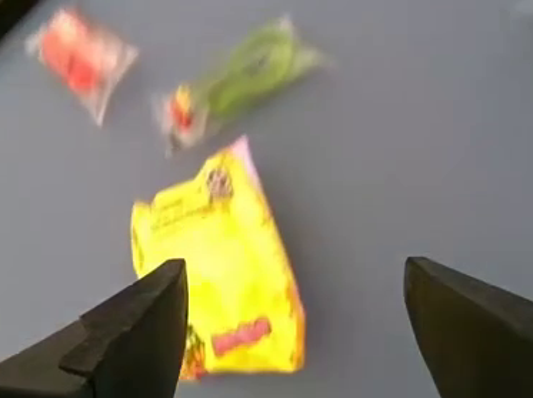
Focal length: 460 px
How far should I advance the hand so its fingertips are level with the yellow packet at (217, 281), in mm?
40 mm.
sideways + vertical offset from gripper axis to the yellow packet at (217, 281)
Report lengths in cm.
Left: 2.1 cm; down: 2.2 cm.
